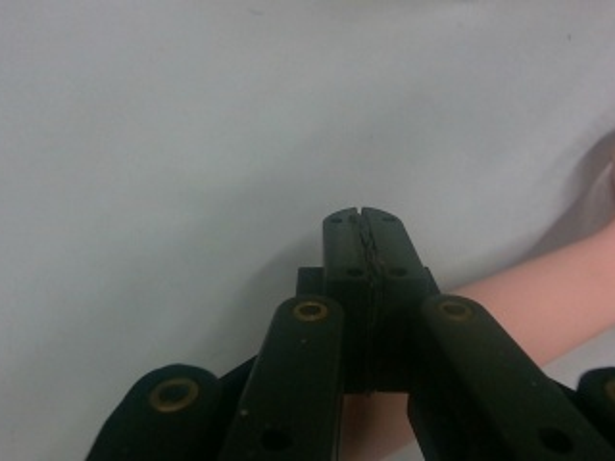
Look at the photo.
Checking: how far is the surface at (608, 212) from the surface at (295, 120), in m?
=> Estimated: 0.100 m.
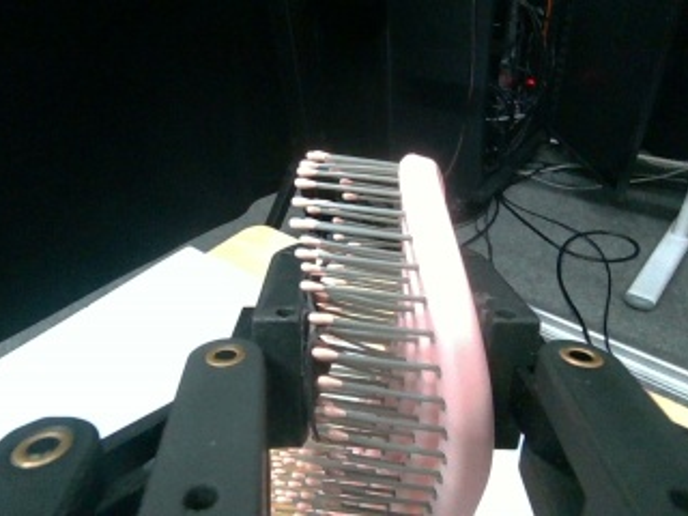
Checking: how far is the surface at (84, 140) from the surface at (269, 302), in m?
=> Estimated: 1.240 m.
